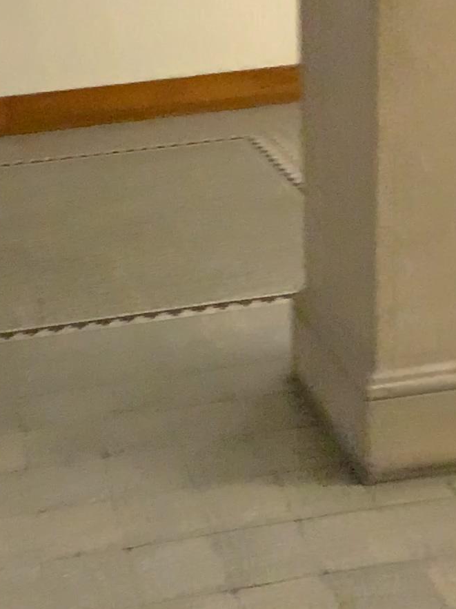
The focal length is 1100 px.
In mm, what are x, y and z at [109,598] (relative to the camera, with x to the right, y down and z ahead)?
(-254, 626, 2364)

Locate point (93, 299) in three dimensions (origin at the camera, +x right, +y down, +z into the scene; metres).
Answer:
(-0.47, -0.02, 3.85)

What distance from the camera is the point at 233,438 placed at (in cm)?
295

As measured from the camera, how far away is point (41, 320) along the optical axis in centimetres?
371

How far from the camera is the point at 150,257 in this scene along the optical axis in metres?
4.19

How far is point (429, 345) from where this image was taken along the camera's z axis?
2679 millimetres

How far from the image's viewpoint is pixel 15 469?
112 inches

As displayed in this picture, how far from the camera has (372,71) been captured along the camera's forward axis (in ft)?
7.80

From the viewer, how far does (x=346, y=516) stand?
2.61m

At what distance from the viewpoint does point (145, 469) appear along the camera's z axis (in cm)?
283

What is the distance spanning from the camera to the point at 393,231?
8.29 feet
